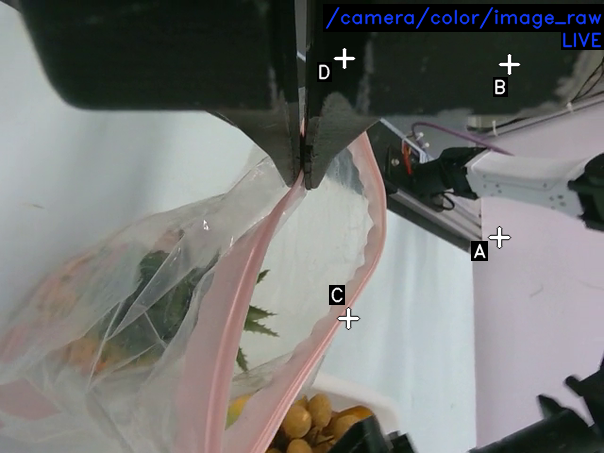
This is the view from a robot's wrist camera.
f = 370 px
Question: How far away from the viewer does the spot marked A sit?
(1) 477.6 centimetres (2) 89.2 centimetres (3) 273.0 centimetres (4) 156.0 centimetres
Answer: (2)

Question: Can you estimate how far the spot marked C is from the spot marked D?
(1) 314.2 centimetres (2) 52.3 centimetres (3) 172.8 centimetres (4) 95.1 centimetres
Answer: (2)

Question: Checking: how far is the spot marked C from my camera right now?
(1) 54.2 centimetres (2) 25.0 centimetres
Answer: (1)

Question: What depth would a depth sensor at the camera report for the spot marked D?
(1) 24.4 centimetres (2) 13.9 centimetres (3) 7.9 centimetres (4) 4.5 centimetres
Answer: (4)

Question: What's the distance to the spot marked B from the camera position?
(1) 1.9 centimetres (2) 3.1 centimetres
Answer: (2)

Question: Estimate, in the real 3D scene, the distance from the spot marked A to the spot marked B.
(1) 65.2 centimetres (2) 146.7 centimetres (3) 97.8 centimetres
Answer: (3)

